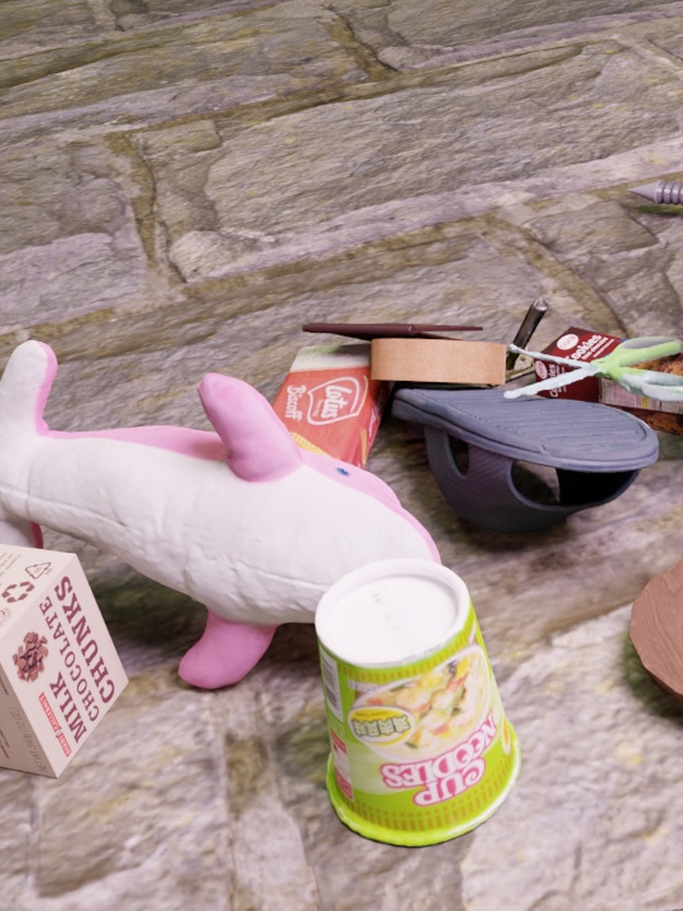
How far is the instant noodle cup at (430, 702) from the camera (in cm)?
55.0
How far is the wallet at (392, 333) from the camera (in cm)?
86.7
